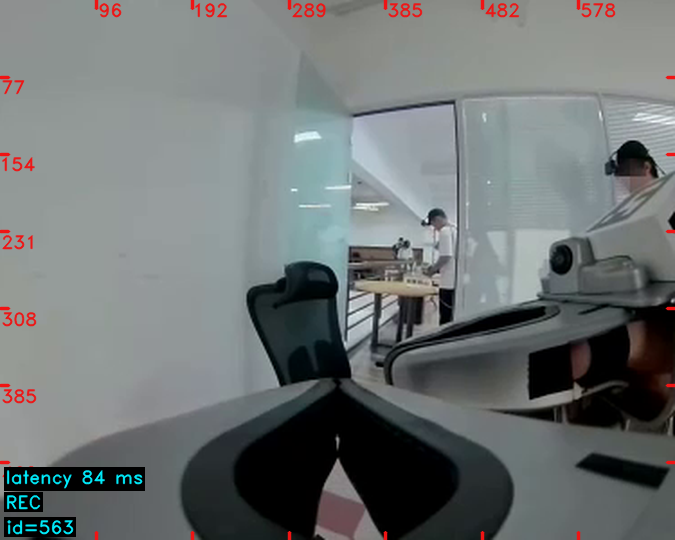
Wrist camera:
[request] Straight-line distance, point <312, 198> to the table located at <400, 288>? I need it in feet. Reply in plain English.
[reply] I get 4.4 feet.
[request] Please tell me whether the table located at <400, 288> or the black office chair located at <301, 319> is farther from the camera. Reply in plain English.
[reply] My answer is the table.
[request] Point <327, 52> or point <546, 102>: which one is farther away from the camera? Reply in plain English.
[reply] Point <327, 52>, I'd say.
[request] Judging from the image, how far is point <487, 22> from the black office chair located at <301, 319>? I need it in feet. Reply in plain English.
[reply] They're about 8.0 feet apart.
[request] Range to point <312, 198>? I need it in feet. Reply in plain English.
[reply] Looks like 5.7 feet.
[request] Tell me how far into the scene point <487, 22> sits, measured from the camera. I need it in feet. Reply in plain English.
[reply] Roughly 4.7 feet from the viewpoint.
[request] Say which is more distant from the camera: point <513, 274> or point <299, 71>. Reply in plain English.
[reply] Point <513, 274> is the more distant one.
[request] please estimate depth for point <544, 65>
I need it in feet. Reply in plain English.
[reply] I'd say 4.4 feet.
